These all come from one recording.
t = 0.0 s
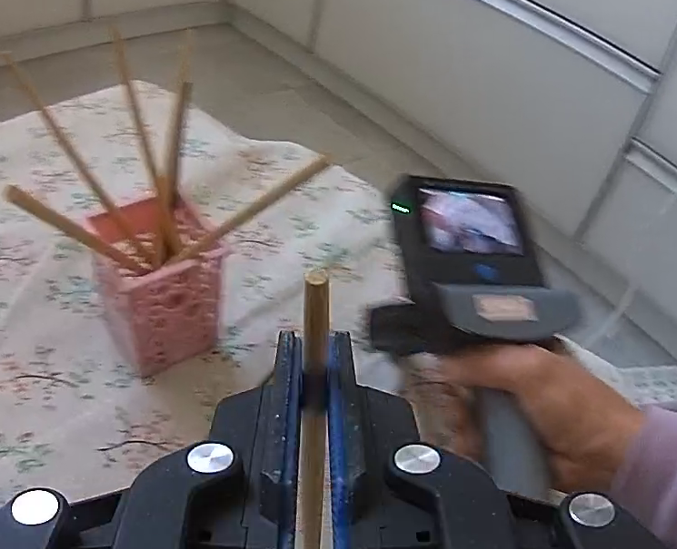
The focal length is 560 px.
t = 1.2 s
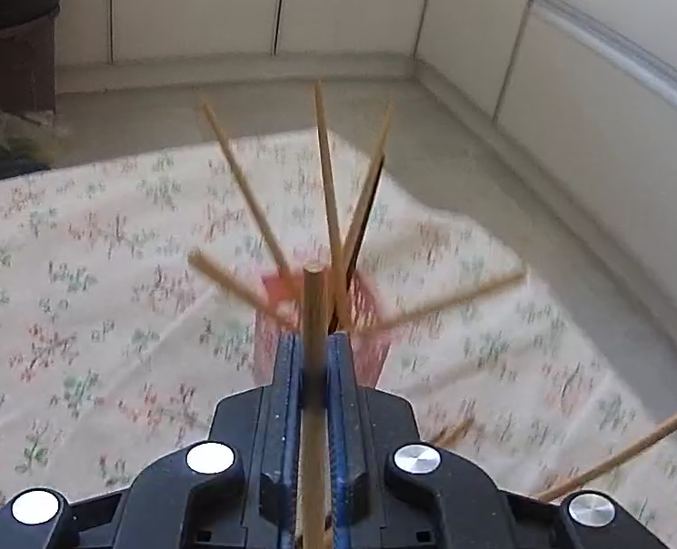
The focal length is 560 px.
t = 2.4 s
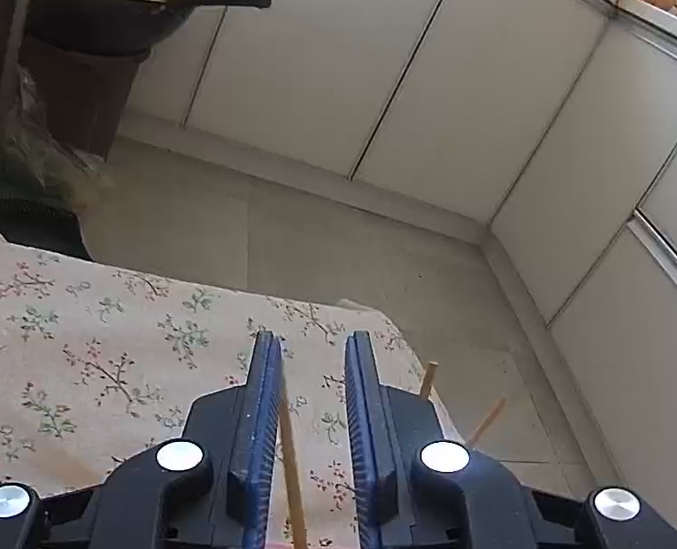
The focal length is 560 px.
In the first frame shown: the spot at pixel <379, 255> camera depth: 512 millimeters
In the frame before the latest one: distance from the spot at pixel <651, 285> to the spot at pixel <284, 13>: 1011 millimeters
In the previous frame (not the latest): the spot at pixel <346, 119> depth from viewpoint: 1288 millimeters
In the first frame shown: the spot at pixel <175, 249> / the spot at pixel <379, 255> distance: 206 millimeters
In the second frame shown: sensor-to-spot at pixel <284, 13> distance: 1238 millimeters
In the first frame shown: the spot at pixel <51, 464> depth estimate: 311 millimeters
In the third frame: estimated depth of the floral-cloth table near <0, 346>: 374 millimeters
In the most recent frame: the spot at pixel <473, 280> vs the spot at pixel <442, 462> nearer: the spot at pixel <442, 462>
